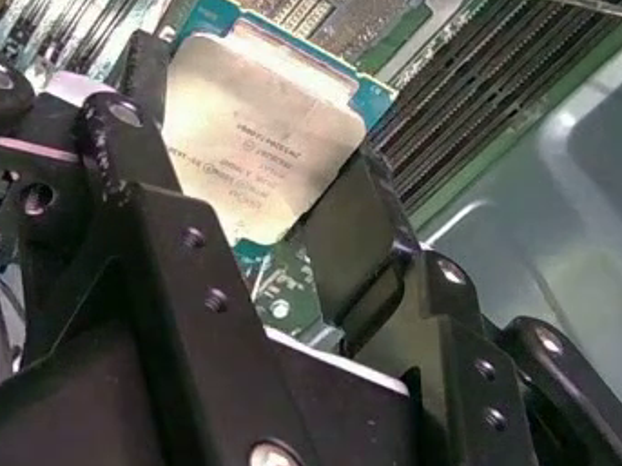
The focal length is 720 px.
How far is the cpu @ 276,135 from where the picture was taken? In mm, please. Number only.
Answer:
145
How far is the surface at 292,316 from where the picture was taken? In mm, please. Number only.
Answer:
304
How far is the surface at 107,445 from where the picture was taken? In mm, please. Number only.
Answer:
65
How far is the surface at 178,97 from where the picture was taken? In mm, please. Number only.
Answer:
137
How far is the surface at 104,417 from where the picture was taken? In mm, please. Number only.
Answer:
67
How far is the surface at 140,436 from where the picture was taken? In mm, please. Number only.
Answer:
68
